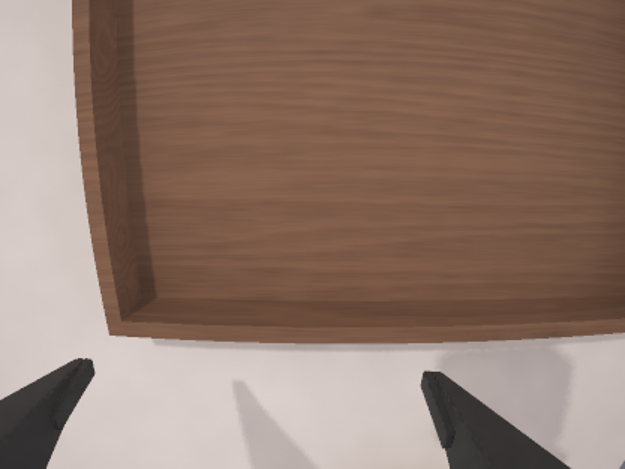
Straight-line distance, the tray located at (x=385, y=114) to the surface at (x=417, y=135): 0.5 inches.
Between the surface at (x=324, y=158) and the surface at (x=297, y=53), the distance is 1.6 inches.
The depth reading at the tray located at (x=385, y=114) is 6.3 inches.
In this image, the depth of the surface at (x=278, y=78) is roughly 6.2 inches.
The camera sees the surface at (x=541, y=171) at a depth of 6.4 inches.
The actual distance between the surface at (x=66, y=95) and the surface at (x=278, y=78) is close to 3.5 inches.
